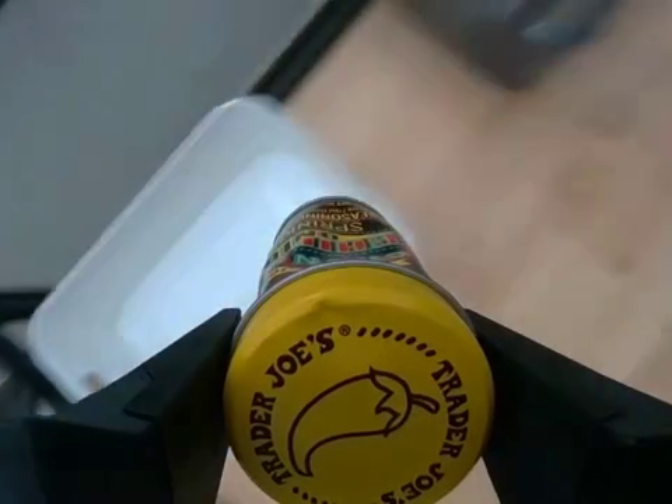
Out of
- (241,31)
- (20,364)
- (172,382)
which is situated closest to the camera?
(172,382)

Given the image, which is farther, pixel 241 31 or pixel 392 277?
pixel 241 31

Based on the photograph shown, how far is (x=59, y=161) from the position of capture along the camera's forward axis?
1217mm

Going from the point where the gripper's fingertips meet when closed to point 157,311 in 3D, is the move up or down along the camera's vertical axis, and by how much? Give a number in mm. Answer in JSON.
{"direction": "down", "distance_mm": 23}

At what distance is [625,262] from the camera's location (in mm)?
311

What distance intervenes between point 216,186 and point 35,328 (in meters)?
0.142

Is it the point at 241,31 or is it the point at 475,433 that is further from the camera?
the point at 241,31

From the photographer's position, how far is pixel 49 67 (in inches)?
48.34

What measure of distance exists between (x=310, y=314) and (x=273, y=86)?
0.272 metres

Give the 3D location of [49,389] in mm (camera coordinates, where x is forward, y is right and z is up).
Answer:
(302, -201, -97)

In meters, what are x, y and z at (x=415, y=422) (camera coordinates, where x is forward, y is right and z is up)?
(0.078, 0.013, -0.029)

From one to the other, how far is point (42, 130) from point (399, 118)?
4.201 feet

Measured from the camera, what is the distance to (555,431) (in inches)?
2.70

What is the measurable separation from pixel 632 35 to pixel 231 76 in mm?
1048

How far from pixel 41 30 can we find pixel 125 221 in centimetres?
136.8

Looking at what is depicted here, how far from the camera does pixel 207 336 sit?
0.280 ft

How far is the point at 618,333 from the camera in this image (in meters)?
0.309

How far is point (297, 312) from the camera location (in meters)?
0.073

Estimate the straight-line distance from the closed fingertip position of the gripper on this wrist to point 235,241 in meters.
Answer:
0.228

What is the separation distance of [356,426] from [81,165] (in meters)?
1.366

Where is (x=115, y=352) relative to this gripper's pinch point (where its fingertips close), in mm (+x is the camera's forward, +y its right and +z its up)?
(170, -144, -44)

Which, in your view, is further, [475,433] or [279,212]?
[279,212]

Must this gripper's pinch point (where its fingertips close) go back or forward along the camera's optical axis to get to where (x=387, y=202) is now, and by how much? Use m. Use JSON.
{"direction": "forward", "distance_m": 0.210}

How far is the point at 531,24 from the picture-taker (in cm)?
31.9

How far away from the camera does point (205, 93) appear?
1.197 meters

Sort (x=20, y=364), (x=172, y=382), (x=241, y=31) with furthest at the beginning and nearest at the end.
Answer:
1. (x=241, y=31)
2. (x=20, y=364)
3. (x=172, y=382)

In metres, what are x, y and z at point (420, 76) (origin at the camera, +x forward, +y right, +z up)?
(0.323, 0.059, 0.123)
